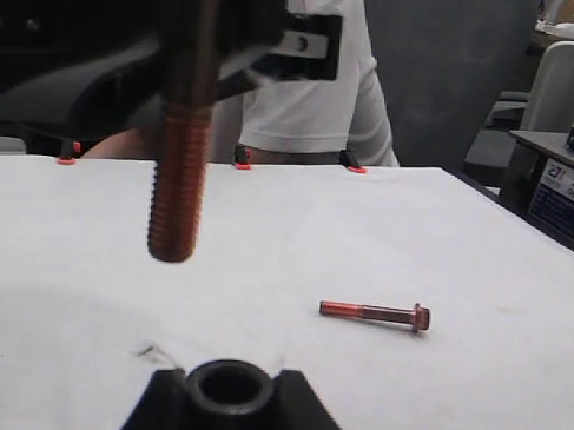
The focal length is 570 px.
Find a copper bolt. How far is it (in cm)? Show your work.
Pixel: (419, 317)
Edge pixels: (333, 316), (429, 317)
Apparent size = √((429 − 333)² + (317 − 316)²) = 96 px
Physical size ≈ 6.3 cm
Distance from the camera = focal length × physical size ÷ apparent size = 570 × 6.3 ÷ 96 = 37.4 cm
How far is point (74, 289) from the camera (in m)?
0.386
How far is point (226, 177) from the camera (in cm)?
62.6
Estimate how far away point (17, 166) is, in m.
0.567
